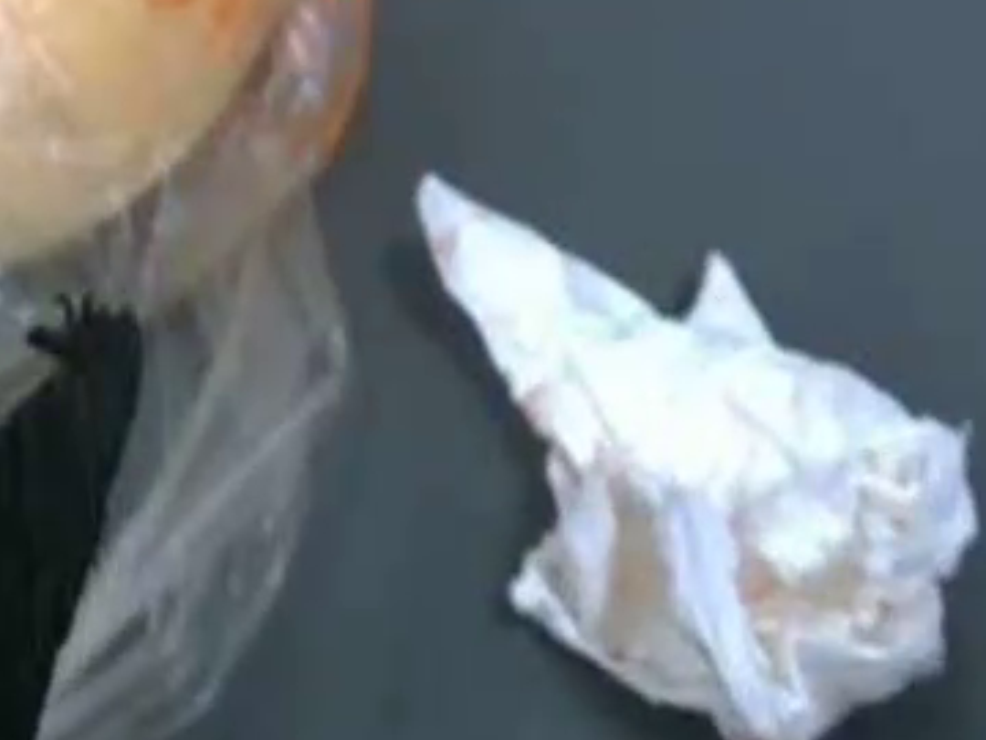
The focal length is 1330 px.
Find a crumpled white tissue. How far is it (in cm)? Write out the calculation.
Location: (738, 519)
Edge pixels: (474, 331), (941, 662)
Size in the image = √((941 - 474)² + (662 - 331)²) = 572 px
True size ≈ 6.3 cm
Distance = focal length · true size / size in the image = 1330 · 6.3 / 572 = 14.6 cm
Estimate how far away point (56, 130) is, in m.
0.155
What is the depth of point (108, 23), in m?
0.157
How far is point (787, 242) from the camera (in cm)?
18.7
